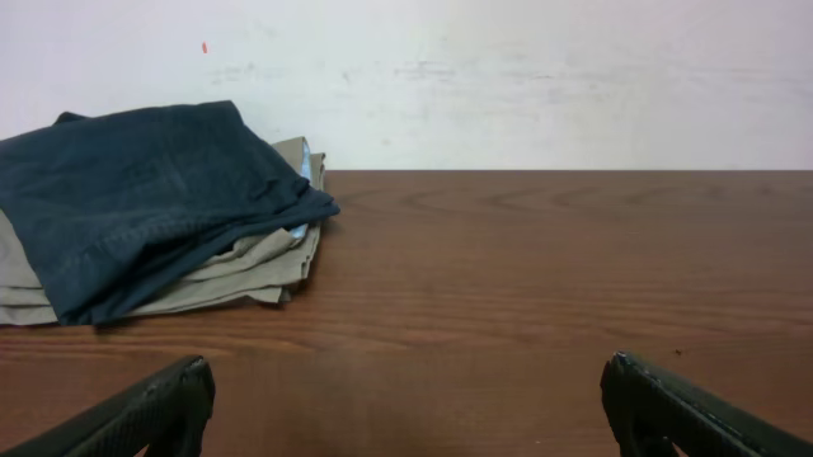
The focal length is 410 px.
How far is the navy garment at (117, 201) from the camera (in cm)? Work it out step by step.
Physical size ≈ 24.5 cm
Endpoints: (23, 246), (256, 135)
Size in the image = √((256 - 23)² + (246 - 135)²) = 258 px
Distance from the camera = focal length × physical size / size in the image = 410 × 24.5 / 258 = 38.9 cm
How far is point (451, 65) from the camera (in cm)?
54.9
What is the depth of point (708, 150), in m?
0.643
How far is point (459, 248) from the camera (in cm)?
44.7
